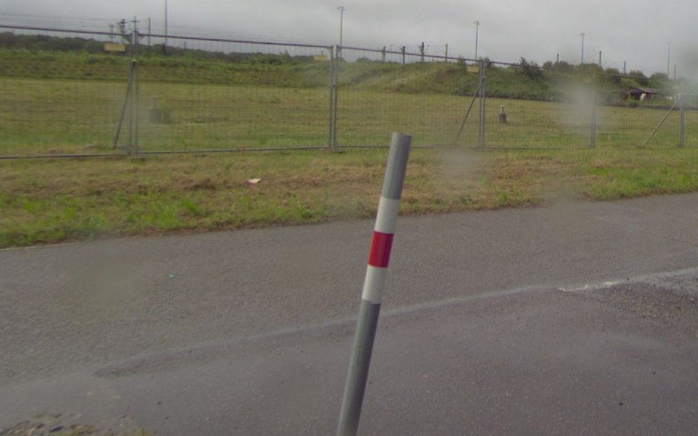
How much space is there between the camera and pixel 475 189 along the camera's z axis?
9.19 m

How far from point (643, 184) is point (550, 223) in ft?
11.1

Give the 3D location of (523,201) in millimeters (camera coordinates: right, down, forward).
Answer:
(2171, -176, 8886)

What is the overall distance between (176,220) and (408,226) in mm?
2160

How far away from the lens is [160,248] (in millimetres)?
6201

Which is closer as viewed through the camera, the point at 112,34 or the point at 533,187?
the point at 533,187

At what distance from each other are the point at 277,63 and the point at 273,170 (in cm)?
376

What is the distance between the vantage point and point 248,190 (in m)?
8.72

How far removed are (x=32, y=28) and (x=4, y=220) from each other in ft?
16.6

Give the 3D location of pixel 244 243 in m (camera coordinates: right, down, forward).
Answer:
(-0.87, 0.20, 6.54)

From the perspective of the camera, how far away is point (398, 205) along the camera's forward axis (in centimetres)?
814

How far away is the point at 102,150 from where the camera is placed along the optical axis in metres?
12.4

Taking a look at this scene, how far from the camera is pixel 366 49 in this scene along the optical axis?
1375cm

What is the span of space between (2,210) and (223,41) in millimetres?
5836

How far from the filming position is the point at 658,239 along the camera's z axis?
7.02m

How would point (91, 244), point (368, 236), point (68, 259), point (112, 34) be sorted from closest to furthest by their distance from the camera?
point (68, 259), point (91, 244), point (368, 236), point (112, 34)

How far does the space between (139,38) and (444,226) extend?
21.8 feet

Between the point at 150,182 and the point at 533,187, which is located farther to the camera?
the point at 533,187

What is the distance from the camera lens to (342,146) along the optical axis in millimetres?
14105

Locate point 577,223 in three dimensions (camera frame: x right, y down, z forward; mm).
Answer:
(2515, 74, 7795)

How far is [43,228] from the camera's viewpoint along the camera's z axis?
21.7 ft

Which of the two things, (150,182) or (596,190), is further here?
(596,190)

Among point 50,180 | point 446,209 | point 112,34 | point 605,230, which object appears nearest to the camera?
point 605,230
